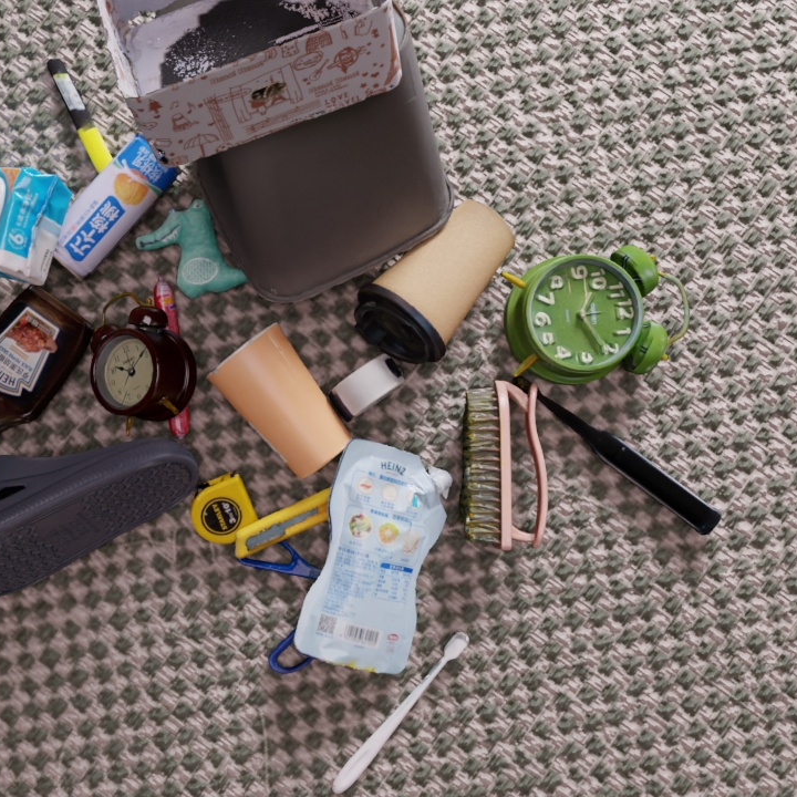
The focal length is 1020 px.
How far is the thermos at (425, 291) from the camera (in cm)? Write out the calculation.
Edges: (479, 203), (382, 352)
Actual span across the line of sight ≈ 15.4 cm
Apparent span = sqrt((479 - 382)^2 + (352 - 203)^2) = 178 px
Distance = focal length * actual span / apparent span = 1020 * 15.4 / 178 = 88.2 cm
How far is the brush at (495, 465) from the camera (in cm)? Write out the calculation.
Edges: (504, 380), (504, 549)
Actual span across the line of sight ≈ 14.7 cm
Apparent span = 549 - 380 = 169 px
Distance = focal length * actual span / apparent span = 1020 * 14.7 / 169 = 88.7 cm
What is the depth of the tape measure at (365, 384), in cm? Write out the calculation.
Edges: (335, 410), (398, 364)
Actual span across the line of sight ≈ 6.8 cm
Apparent span = sqrt((398 - 335)^2 + (410 - 364)^2) = 78 px
Distance = focal length * actual span / apparent span = 1020 * 6.8 / 78 = 88.9 cm
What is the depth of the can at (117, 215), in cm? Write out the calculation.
Edges: (156, 154), (58, 262)
Actual span across the line of sight ≈ 12.9 cm
Apparent span = sqrt((156 - 58)^2 + (262 - 154)^2) = 146 px
Distance = focal length * actual span / apparent span = 1020 * 12.9 / 146 = 90.1 cm
